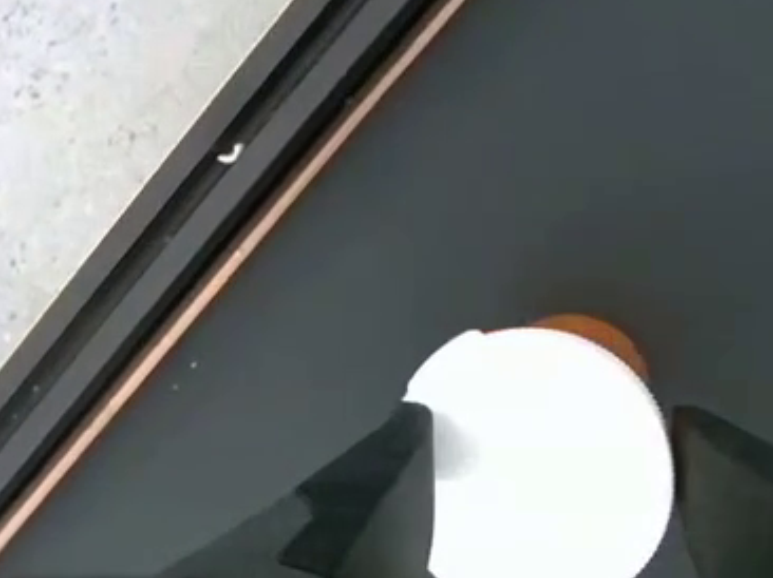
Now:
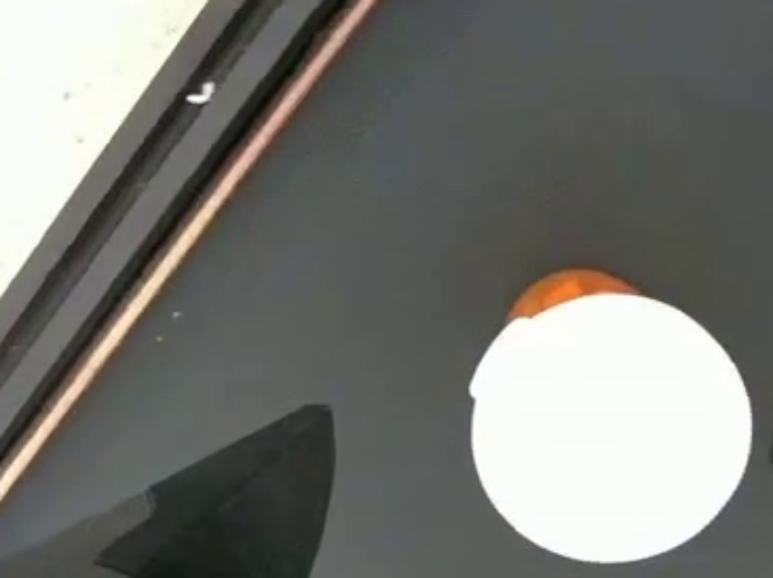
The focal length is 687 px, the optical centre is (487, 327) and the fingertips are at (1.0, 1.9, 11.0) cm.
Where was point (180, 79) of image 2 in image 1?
[209, 139]
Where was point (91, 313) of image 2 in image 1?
[110, 359]
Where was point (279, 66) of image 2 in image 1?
[309, 125]
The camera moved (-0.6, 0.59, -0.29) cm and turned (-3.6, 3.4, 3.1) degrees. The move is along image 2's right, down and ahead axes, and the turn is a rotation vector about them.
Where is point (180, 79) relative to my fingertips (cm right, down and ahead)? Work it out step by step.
Same point in image 1: (209, 139)
Lens distortion: small
Without the rotation = (209, 139) rotated by (3.6, -3.4, -3.1) degrees = (143, 103)
Parallax in x = 143 - 180 = -37 px
Pixels from centre = 143 - 487 = -344 px
Depth = (focal length * move right - pixels from centre * move ahead) / parallax = (687 * (-0.6) - (-344) * (-0.29)) / (-37) = (-412.2 - 99.76) / (-37) = -511.96 / (-37) = 13.8 cm
Right of the camera = (x - centre x) * depth / focal length = (180 - 487) * 13.8 / 687 = -6.2 cm
Down from the camera = (y - centre y) * depth / focal length = (79 - 327) * 13.8 / 687 = -5.0 cm
From the fingertips = (right, down, depth) - fingertips = (-6.2, -5.0, 13.8) - (1.0, 1.9, 11.0) = (-7.2, -6.9, 2.8) cm
Between the fingers? no
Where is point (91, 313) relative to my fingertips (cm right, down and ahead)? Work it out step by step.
Same point in image 1: (110, 359)
Lens distortion: small
Without the rotation = (110, 359) rotated by (3.6, -3.4, -3.1) degrees = (57, 338)
Parallax in x = 57 - 91 = -34 px
Pixels from centre = 57 - 487 = -430 px
Depth = (focal length * move right - pixels from centre * move ahead) / parallax = (687 * (-0.6) - (-430) * (-0.29)) / (-34) = (-412.2 - 124.7) / (-34) = -536.9 / (-34) = 15.8 cm
Right of the camera = (x - centre x) * depth / focal length = (91 - 487) * 15.8 / 687 = -9.1 cm
Down from the camera = (y - centre y) * depth / focal length = (313 - 327) * 15.8 / 687 = -0.3 cm
From the fingertips = (right, down, depth) - fingertips = (-9.1, -0.3, 15.8) - (1.0, 1.9, 11.0) = (-10.1, -2.2, 4.8) cm
Between the fingers? no
